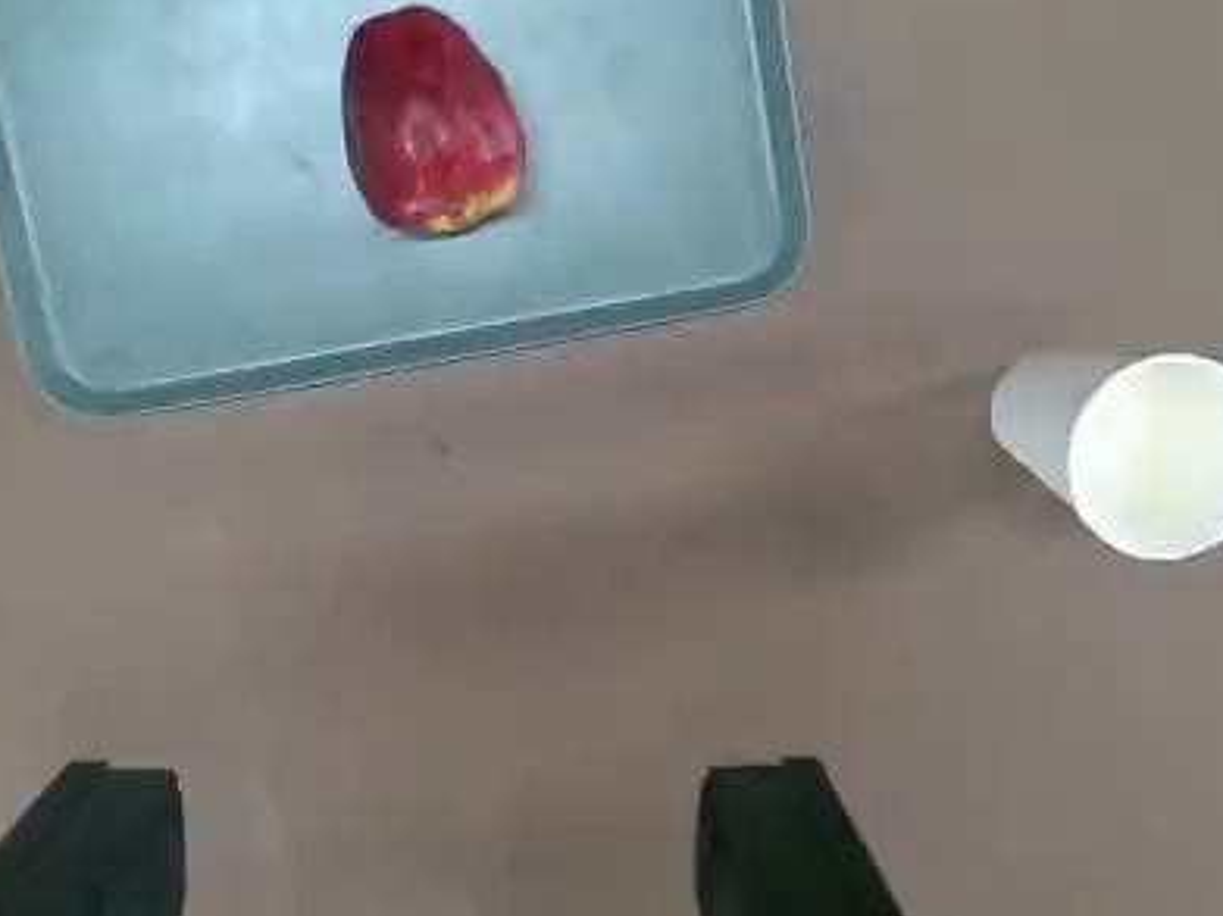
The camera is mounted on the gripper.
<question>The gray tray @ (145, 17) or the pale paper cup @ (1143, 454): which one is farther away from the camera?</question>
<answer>gray tray</answer>
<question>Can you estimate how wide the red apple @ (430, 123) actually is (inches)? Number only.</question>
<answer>2.6</answer>
